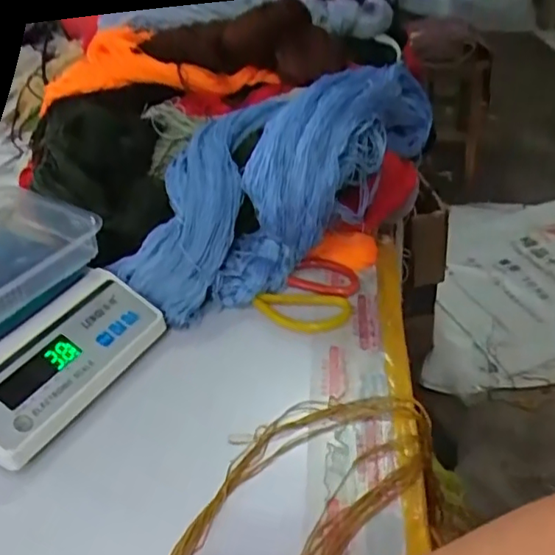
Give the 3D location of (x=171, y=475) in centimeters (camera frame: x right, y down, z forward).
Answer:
(-9.7, 18.1, 52.9)

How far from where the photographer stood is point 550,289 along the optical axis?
145.0 centimetres

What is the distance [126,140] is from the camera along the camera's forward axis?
65.1cm

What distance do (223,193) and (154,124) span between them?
0.486 feet

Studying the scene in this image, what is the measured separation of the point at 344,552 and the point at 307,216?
306 millimetres

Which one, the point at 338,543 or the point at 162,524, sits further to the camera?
the point at 162,524

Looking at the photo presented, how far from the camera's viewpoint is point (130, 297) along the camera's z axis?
1.849 ft

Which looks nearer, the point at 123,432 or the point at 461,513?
the point at 123,432

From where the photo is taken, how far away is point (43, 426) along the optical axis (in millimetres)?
472

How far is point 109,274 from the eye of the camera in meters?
0.57

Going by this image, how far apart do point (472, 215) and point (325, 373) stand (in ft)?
4.25

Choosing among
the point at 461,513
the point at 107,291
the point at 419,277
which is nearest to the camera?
the point at 107,291

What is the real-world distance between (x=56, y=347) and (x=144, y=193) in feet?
0.67

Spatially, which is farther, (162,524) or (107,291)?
(107,291)

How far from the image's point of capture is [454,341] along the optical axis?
4.438 feet

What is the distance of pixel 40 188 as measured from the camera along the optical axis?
599 mm

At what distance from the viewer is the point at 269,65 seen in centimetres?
72.8

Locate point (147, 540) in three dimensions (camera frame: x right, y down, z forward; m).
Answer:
(-0.111, 0.224, 0.495)

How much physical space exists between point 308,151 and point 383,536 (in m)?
0.34

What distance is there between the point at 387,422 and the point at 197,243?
0.824 feet

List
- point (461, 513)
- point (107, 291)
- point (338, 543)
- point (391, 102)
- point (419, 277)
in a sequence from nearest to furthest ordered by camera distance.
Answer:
point (338, 543) < point (107, 291) < point (391, 102) < point (461, 513) < point (419, 277)

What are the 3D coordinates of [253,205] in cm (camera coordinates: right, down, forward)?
(-2.5, -7.4, 59.6)

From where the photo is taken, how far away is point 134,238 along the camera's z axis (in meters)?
0.59
